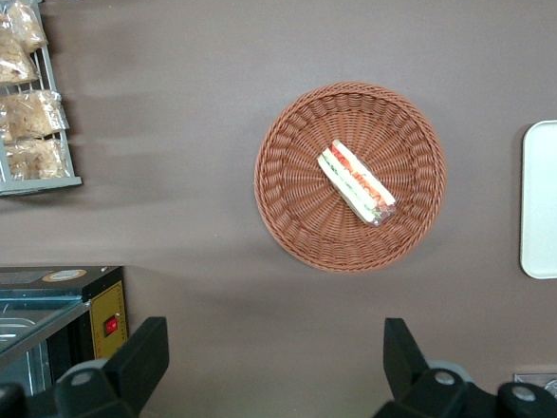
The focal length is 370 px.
How much does the wrist need to advance for the fingertips to be even with the basket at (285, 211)?
1) 23.4 centimeters
2) 44.4 centimeters
Answer:
2) 44.4 centimeters
How far is the sandwich in front of your fingers, counting only the gripper's forward direction?
1) 54.1 centimeters
2) 79.7 centimeters
3) 36.7 centimeters
Answer:
3) 36.7 centimeters
Is moving up or moving down in the wrist cam view what aims the gripper at the sandwich?
1) up
2) down
Answer:
1) up
Is the sandwich to the gripper's left or to its right?
1) left
2) right
Answer:
2) right
